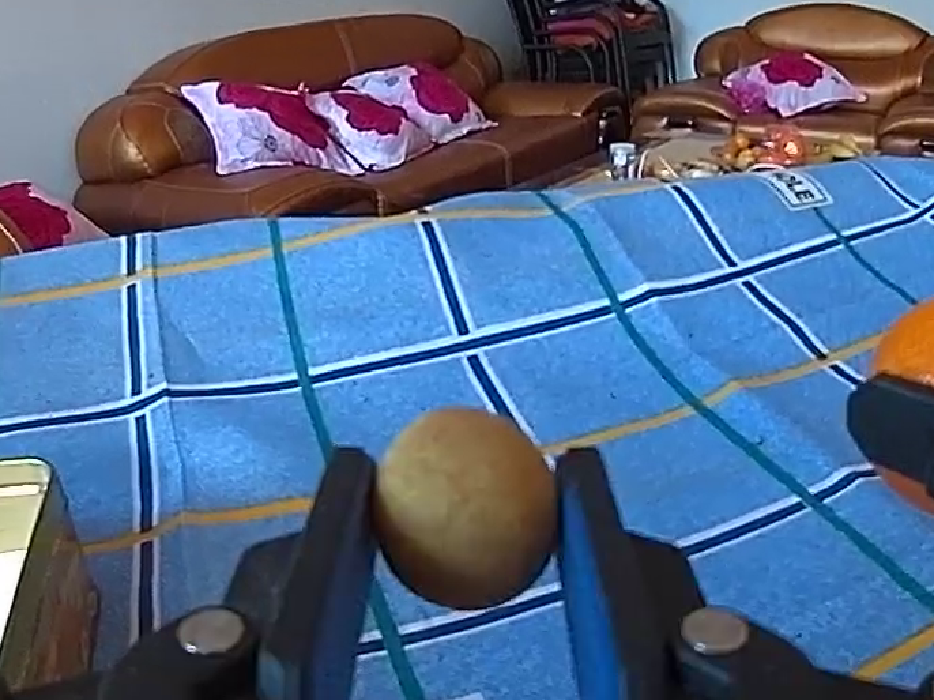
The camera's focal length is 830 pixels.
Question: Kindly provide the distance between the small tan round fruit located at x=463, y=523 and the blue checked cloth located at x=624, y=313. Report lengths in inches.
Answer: 12.2 inches

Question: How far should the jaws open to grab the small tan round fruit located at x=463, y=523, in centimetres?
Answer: 2.4 centimetres

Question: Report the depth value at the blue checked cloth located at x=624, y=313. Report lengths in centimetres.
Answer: 40.4 centimetres

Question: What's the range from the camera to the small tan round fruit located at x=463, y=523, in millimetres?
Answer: 103 millimetres

